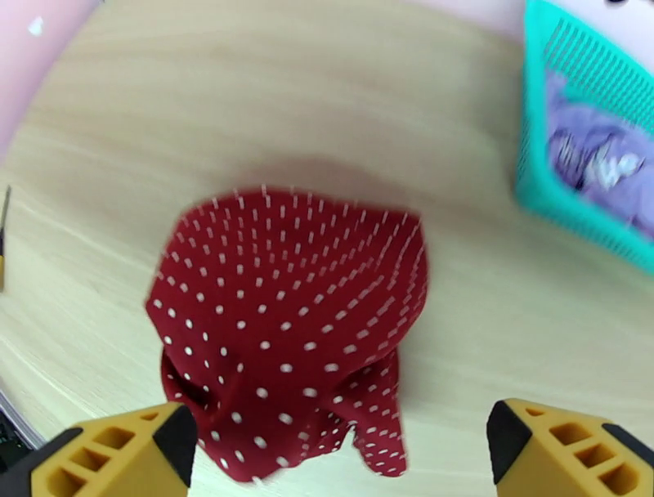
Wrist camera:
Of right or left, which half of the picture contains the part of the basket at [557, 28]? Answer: right
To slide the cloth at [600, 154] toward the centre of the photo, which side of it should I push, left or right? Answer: right
